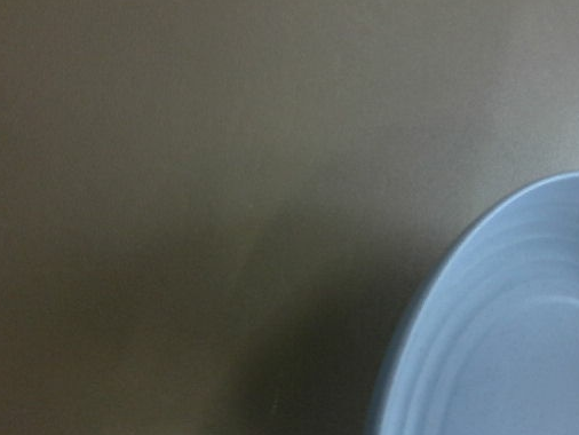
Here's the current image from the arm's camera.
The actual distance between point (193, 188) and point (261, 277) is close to 3.9cm.
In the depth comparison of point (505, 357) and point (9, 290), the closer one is point (9, 290).
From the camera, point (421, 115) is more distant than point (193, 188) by 4.2cm.
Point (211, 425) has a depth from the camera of 17.7cm.
